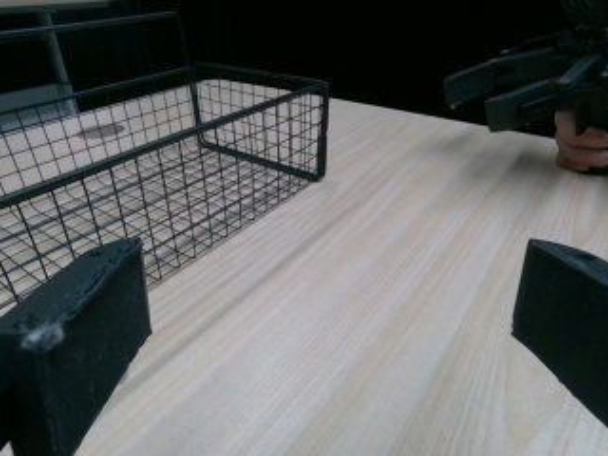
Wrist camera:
The image puts point (498, 200) at a depth of 0.311 metres.
The distance from the camera to point (268, 149) exceeds that to point (344, 371) by 0.218 metres.
Looking through the camera, point (451, 253) is about 0.254 metres away.
Of point (458, 84) and point (481, 215), the one nearer the lens is point (481, 215).
From the lens, point (593, 192) is about 0.318 metres away.
From point (458, 84) to point (268, 149) it is 0.178 metres.
The direct distance between point (451, 253) and point (481, 215) works out to 0.056 metres.
